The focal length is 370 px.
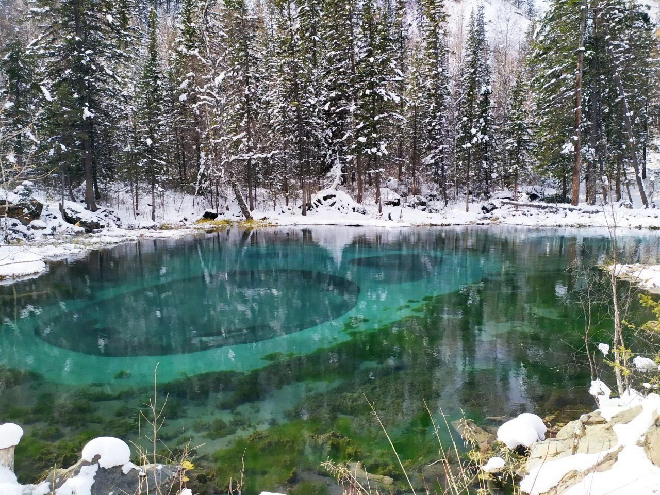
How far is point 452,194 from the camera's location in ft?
128

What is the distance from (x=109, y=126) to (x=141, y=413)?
2578cm

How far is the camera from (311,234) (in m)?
25.1

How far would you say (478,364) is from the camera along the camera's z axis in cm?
690

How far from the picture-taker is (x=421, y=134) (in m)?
37.2

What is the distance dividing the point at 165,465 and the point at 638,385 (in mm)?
6568

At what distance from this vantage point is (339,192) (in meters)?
33.8

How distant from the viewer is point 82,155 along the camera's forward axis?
79.6 ft

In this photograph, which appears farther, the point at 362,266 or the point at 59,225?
the point at 59,225

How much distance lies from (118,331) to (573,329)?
10.7m

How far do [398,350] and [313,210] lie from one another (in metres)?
27.0

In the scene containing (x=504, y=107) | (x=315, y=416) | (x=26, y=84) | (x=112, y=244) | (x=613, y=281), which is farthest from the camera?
(x=504, y=107)

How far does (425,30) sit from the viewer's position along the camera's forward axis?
34.2 meters

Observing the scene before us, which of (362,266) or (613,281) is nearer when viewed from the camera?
(613,281)

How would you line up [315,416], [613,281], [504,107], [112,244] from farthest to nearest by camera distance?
[504,107]
[112,244]
[315,416]
[613,281]

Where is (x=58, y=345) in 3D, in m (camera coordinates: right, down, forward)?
(-5.98, 2.15, 8.25)

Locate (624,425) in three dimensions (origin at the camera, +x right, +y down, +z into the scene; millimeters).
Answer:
(2759, 1666, 3514)

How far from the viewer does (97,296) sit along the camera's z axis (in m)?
11.7

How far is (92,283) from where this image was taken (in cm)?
1325

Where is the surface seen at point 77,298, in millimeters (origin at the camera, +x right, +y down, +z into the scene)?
(-7720, 1569, 11461)

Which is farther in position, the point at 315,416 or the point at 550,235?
the point at 550,235

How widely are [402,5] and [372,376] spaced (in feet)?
121

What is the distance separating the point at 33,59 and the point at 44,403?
28.1 metres
